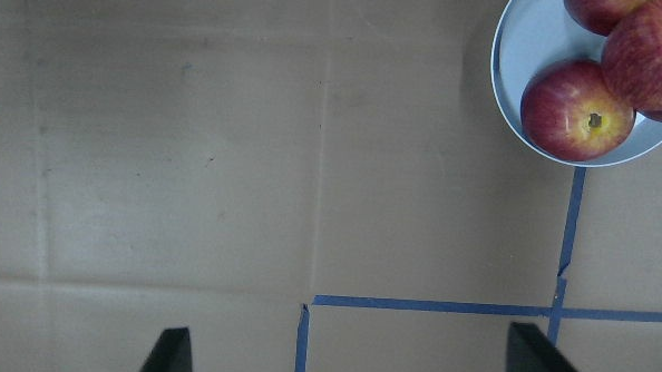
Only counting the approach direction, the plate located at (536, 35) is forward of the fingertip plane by 28.9 cm.
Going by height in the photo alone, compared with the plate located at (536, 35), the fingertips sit lower.
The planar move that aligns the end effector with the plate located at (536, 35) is 17.7 cm right and 12.8 cm up.
